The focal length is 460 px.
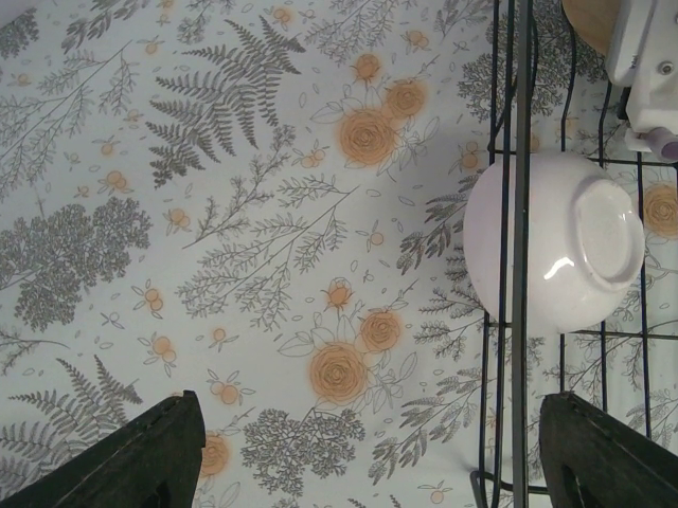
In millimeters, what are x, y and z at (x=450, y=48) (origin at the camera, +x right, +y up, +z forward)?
(86, 158, 346)

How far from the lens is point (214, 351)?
12.96 inches

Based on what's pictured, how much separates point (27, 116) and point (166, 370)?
0.762 feet

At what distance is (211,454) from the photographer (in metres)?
0.319

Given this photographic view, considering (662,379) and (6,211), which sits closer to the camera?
(662,379)

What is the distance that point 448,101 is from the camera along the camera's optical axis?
1.115ft

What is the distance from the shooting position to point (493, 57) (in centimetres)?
33.6

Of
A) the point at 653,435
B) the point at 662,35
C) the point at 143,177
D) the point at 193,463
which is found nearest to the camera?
the point at 193,463

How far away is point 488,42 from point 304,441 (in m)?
0.323

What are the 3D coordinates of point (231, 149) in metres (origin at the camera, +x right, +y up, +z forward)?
(-0.081, 0.079, 0.350)

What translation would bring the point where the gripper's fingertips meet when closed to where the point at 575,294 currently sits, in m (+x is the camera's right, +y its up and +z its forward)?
(0.113, 0.014, 0.129)

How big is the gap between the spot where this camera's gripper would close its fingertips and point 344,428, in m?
0.234

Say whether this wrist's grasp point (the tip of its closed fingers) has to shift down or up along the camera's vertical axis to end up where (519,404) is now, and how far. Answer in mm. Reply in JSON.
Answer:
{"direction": "down", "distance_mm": 25}

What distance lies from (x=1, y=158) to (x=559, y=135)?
42.8 cm

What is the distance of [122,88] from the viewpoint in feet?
1.203

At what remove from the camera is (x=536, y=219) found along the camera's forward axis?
0.222m

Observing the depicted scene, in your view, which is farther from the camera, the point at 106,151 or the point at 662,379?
the point at 106,151

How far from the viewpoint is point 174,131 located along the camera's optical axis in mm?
357

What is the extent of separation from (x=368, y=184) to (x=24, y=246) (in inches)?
10.37

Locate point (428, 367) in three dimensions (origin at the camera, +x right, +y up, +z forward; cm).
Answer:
(6.2, -7.8, 31.4)

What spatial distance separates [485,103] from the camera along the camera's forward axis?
337 mm

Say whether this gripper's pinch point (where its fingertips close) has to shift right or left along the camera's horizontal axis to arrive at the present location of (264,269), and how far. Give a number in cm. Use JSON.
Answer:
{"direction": "left", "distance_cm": 6.0}

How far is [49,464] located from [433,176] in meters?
0.341

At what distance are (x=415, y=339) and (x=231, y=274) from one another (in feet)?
0.458

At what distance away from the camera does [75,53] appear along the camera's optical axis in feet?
1.231

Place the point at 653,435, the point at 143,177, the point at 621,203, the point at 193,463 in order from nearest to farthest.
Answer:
the point at 193,463
the point at 621,203
the point at 653,435
the point at 143,177

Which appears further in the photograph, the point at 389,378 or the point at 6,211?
the point at 6,211
